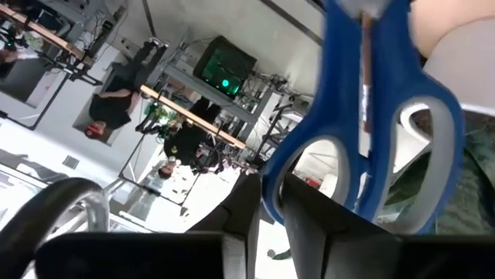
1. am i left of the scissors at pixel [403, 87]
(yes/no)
yes
